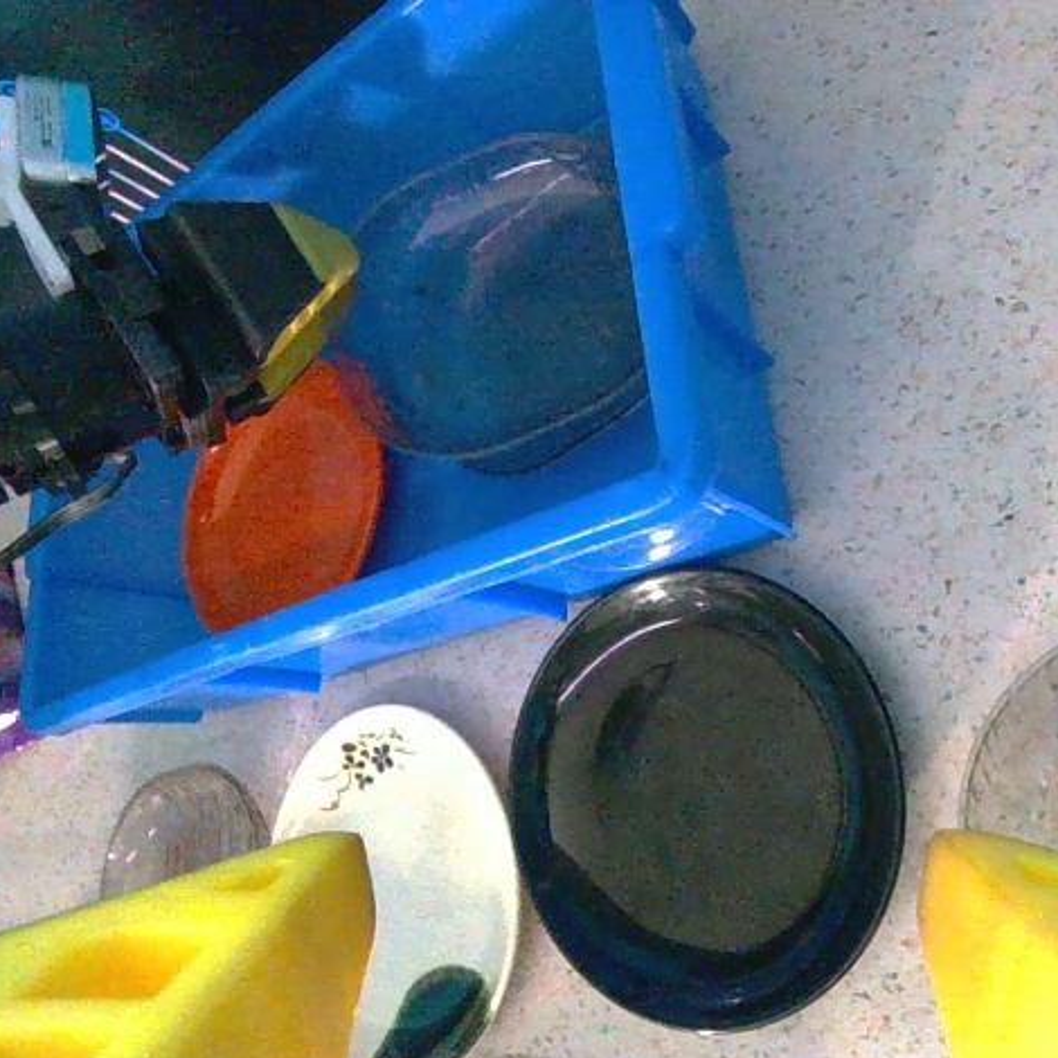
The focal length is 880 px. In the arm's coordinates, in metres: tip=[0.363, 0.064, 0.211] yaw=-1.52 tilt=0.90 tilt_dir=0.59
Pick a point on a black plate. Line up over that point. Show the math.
Black plate: at (710, 775)
Where the gripper would land: (1016, 827)
Gap right in the picture ≈ -0.097 m
Gap up in the picture ≈ 0.017 m
Picture right, in the arm's axes = (cos(yaw), sin(yaw)) = (cos(-1.52), sin(-1.52)) = (0.051, -0.999)
Picture up, in the arm's axes = (-sin(yaw), cos(yaw)) = (0.999, 0.051)
Move = gap right × picture right + gap up × picture up = -0.097 × (0.051, -0.999) + 0.017 × (0.999, 0.051) = (0.012, 0.098) m
Goal = tip + move = (0.363, 0.064) + (0.012, 0.098) = (0.375, 0.162) m
Length of the move = √(0.012² + 0.098²) = 0.099 m
Lined up before the move (within 0.02 m)? 0.099 ≥ 0.02, so no
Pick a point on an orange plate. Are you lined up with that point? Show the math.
Orange plate: at (284, 500)
Where the gripper would land: (1016, 827)
Gap right in the picture ≈ -0.334 m
Gap up in the picture ≈ 0.160 m
Picture right, in the arm's axes = (cos(yaw), sin(yaw)) = (cos(-1.52), sin(-1.52)) = (0.051, -0.999)
Picture up, in the arm's axes = (-sin(yaw), cos(yaw)) = (0.999, 0.051)
Move = gap right × picture right + gap up × picture up = -0.334 × (0.051, -0.999) + 0.160 × (0.999, 0.051) = (0.143, 0.342) m
Goal = tip + move = (0.363, 0.064) + (0.143, 0.342) = (0.506, 0.406) m
Length of the move = √(0.143² + 0.342²) = 0.371 m
Lined up (within 0.02 m)? 0.371 ≥ 0.02, so no
